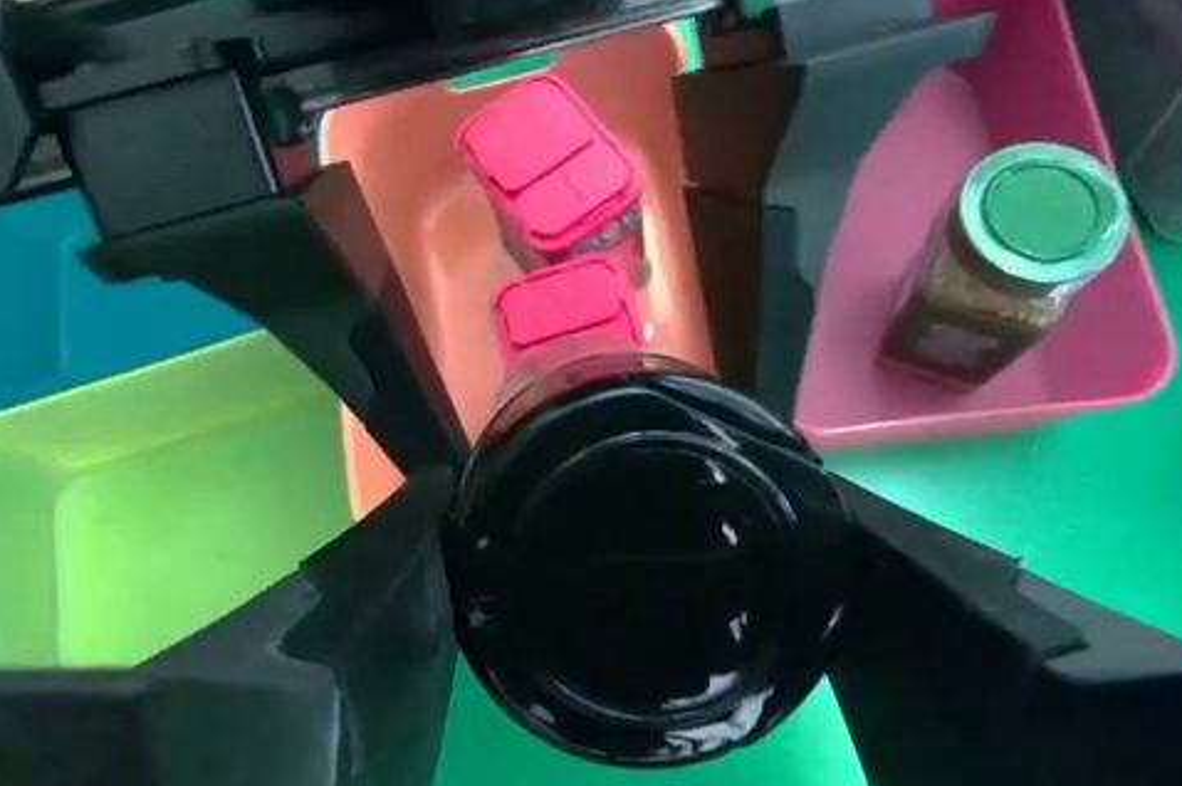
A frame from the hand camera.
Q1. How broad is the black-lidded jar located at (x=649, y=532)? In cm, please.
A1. 4.5 cm

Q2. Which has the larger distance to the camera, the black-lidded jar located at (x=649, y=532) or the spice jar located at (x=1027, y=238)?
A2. The spice jar

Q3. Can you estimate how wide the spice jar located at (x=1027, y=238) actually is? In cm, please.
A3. 4.3 cm

